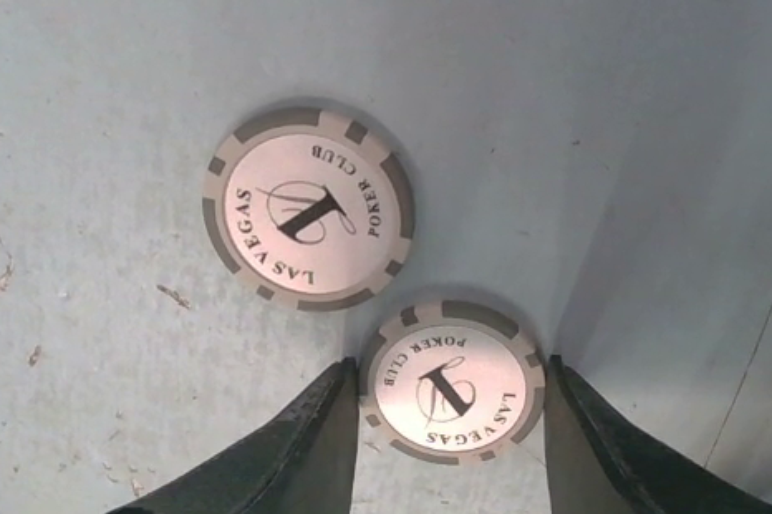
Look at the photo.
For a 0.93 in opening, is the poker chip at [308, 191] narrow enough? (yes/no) no
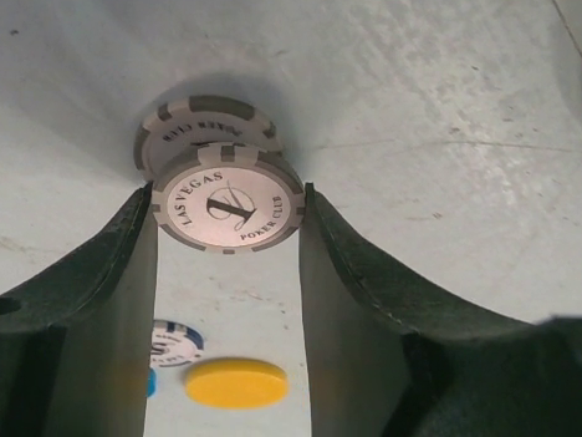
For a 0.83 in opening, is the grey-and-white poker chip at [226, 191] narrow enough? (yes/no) no
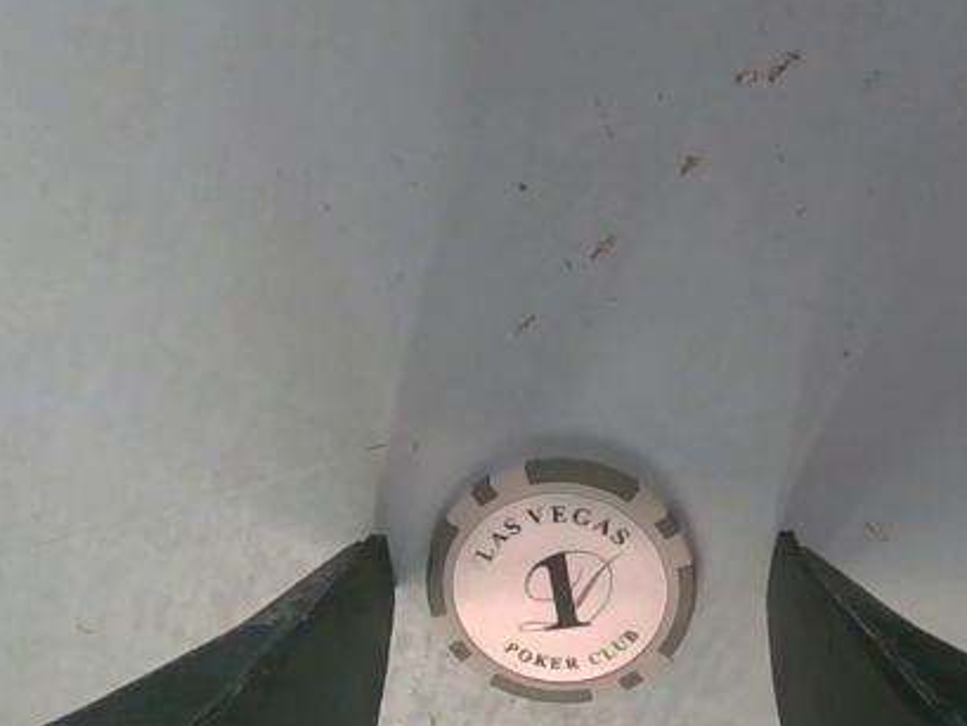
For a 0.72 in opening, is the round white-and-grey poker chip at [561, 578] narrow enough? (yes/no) no
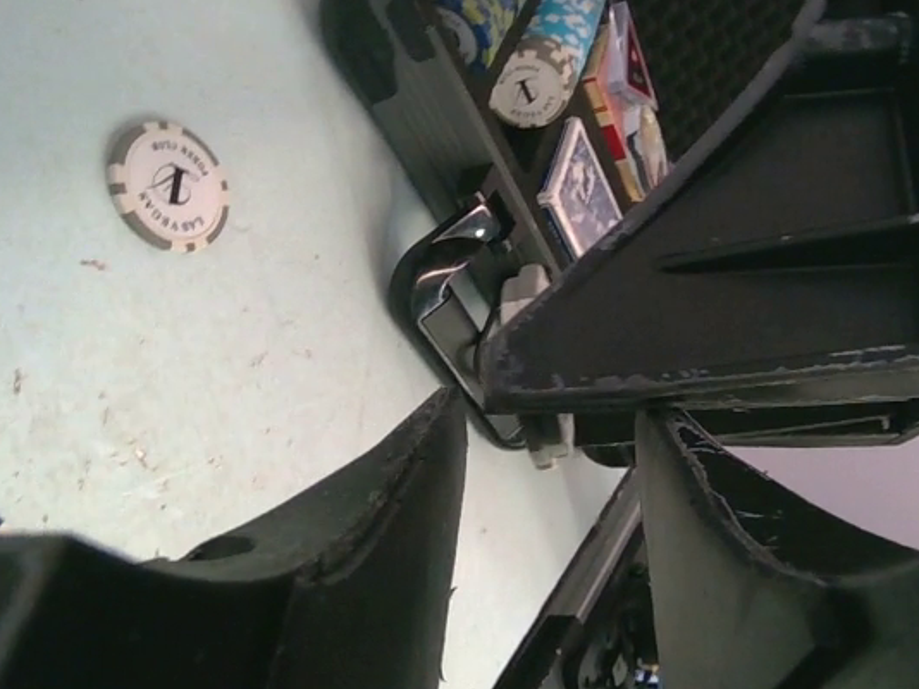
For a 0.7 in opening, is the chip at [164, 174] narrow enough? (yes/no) no
